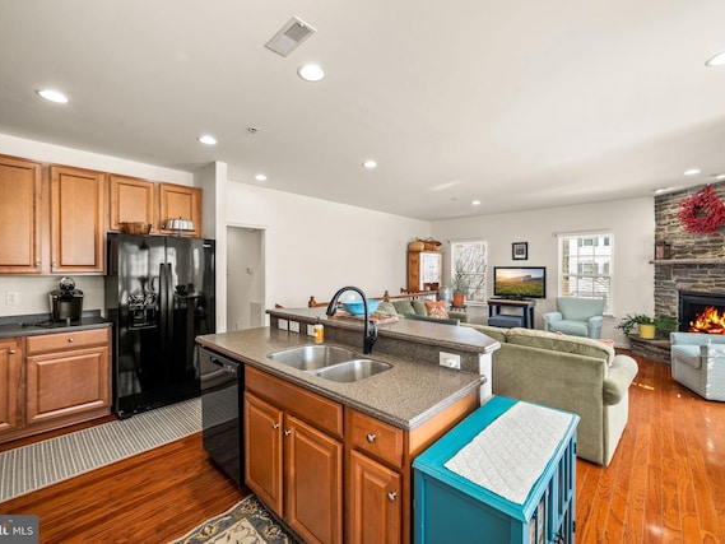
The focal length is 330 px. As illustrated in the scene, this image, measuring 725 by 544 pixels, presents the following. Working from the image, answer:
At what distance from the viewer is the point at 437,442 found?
1326mm

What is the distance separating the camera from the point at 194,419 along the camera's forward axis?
314 centimetres

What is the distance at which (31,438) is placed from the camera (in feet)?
9.05

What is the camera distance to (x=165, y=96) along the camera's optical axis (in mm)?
2279

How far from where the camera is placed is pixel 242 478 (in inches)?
83.0

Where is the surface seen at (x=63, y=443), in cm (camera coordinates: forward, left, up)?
(269, 244, -140)

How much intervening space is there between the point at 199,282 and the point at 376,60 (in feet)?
9.06

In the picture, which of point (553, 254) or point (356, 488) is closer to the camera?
point (356, 488)

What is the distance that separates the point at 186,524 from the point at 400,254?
615 cm

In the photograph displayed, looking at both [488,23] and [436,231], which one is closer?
[488,23]

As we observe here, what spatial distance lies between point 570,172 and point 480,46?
2.99 meters

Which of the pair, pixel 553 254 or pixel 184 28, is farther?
pixel 553 254

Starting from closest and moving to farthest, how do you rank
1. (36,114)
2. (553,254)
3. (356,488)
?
(356,488) < (36,114) < (553,254)

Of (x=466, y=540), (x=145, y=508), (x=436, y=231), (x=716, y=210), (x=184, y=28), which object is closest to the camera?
(x=466, y=540)

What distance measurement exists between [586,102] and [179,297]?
154 inches

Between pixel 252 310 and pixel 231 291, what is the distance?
0.86 meters

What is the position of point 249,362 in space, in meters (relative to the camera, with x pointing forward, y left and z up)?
(1.95, 0.67, -0.53)

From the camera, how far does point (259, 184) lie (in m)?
4.67

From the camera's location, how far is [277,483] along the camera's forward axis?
1.80 meters

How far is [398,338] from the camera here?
79.6 inches

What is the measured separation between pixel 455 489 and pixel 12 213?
3909 millimetres

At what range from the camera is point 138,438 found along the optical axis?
2.78 m

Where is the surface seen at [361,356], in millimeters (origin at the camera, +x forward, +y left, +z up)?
(2084, 8, -526)
